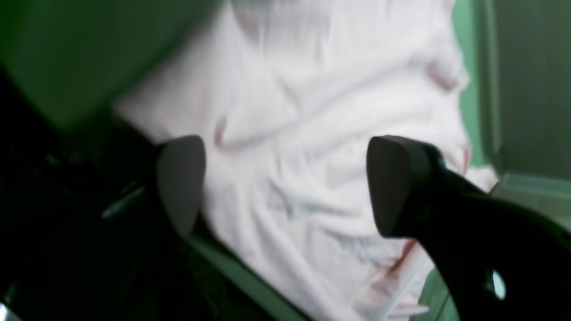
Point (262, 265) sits 24.5 centimetres from the camera.
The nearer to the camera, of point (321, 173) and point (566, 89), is point (321, 173).
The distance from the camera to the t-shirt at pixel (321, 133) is 27.1 centimetres.
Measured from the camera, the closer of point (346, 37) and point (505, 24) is point (346, 37).
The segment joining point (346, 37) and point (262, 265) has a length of 26.4 centimetres.
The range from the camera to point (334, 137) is 28.4 centimetres.
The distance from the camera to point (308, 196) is 27.1 centimetres.
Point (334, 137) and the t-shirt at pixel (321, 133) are 2.2 centimetres apart.
